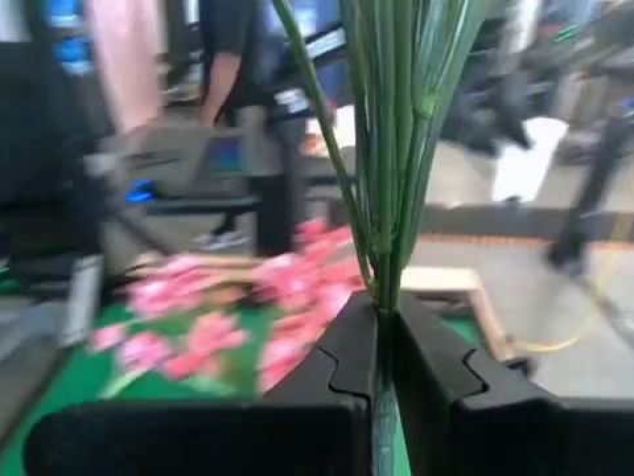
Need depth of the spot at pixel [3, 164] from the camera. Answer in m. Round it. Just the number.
1.60

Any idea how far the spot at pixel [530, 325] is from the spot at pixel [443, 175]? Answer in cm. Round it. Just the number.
213

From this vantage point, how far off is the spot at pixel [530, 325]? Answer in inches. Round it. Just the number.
86

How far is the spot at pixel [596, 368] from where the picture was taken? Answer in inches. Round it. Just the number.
76

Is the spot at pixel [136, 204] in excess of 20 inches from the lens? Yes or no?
yes

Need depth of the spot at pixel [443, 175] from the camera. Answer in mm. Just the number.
4019

